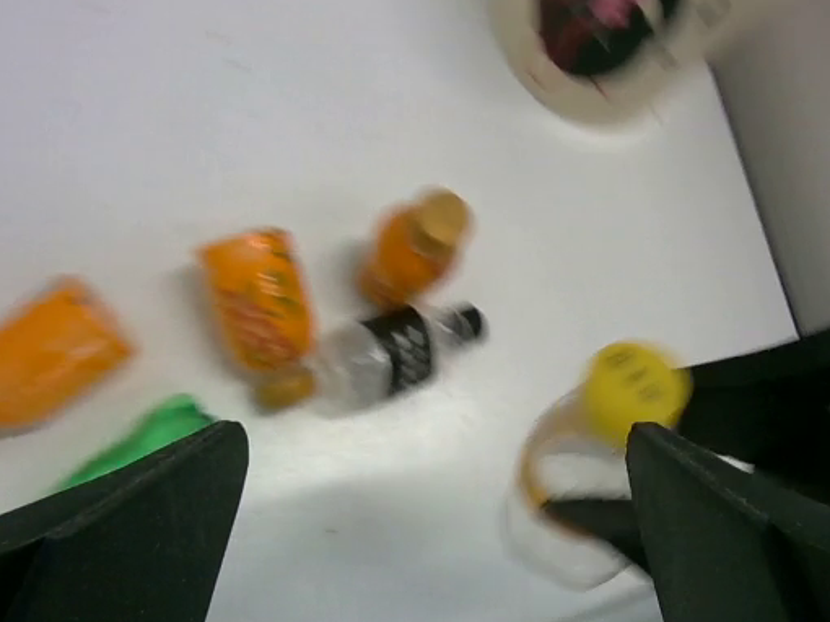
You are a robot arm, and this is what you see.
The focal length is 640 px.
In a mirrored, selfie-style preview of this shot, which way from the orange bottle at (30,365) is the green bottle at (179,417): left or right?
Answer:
left
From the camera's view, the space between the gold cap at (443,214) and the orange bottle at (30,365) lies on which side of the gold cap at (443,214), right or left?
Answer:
left
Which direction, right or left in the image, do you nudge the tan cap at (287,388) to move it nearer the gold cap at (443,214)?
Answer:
right
